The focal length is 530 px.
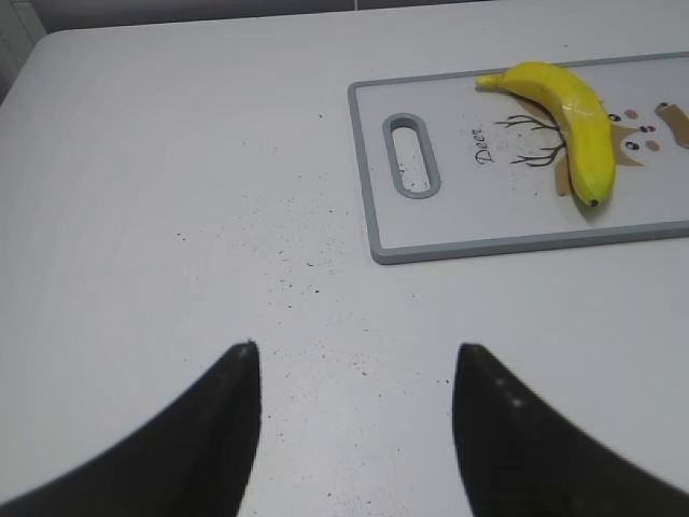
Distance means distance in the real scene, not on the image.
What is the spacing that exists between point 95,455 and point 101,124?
0.328 m

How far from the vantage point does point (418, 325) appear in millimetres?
371

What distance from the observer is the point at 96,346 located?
37.1 cm

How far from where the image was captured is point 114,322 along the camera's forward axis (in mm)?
382

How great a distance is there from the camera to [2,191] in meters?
0.471

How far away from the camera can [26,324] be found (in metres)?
0.384

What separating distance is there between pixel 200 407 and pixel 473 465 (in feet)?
0.178

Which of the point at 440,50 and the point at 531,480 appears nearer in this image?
the point at 531,480

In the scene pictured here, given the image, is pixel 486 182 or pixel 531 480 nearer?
pixel 531 480

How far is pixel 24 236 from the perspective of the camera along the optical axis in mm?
436

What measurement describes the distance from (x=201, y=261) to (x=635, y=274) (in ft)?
1.068

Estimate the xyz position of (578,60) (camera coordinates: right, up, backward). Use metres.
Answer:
(0.240, 0.189, -0.555)

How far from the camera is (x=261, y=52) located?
591 millimetres

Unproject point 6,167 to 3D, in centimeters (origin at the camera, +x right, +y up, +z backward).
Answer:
(-31.3, 6.9, -49.0)

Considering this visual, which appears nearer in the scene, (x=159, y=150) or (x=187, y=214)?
(x=187, y=214)

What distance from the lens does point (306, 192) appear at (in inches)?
17.91

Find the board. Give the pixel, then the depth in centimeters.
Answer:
[516, 241], 40.4 centimeters

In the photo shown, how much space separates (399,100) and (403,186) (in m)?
0.116
